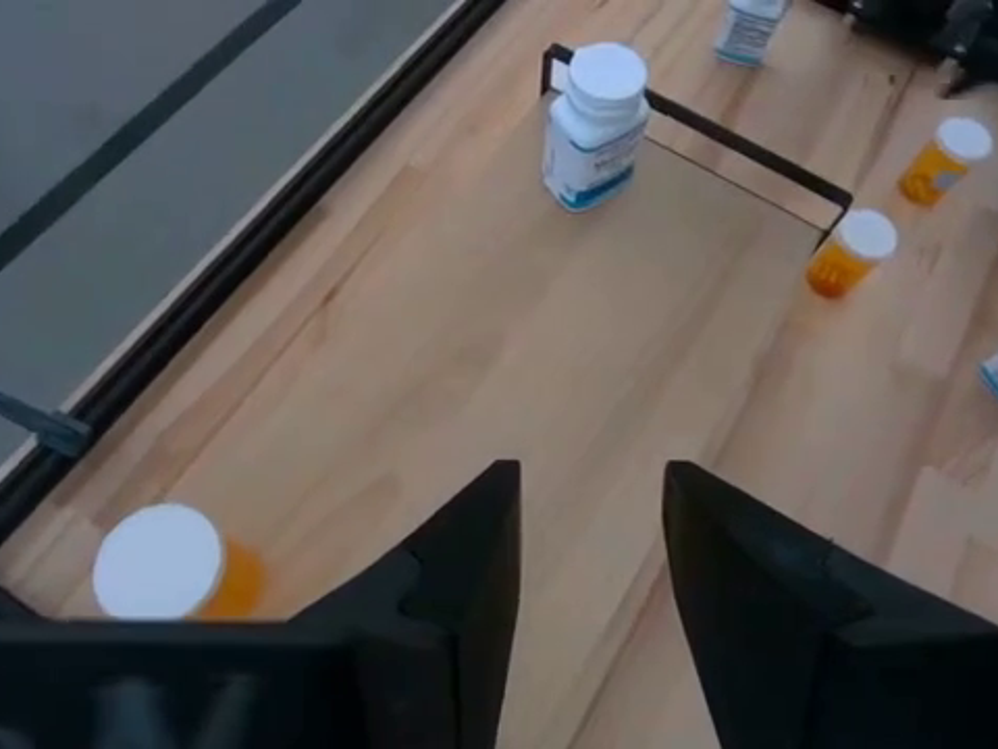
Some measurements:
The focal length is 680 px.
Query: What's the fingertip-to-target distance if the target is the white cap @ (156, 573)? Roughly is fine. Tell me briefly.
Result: Roughly 0.21 metres.
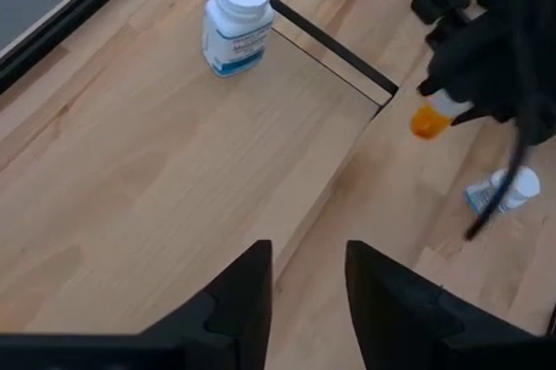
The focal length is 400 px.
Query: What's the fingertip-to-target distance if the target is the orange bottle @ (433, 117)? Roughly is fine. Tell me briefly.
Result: Roughly 0.39 metres.
